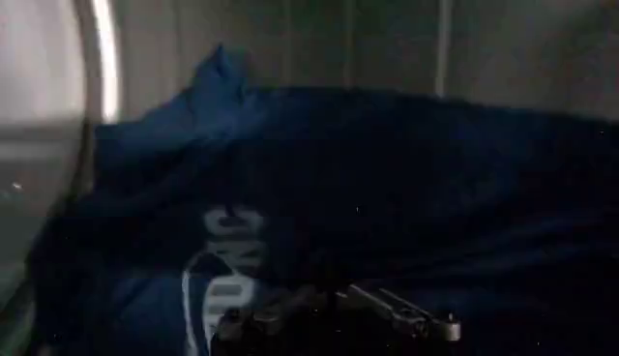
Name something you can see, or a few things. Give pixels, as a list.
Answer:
- clothes [388,173]
- drum wall [319,44]

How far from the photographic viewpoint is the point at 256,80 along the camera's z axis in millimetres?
247
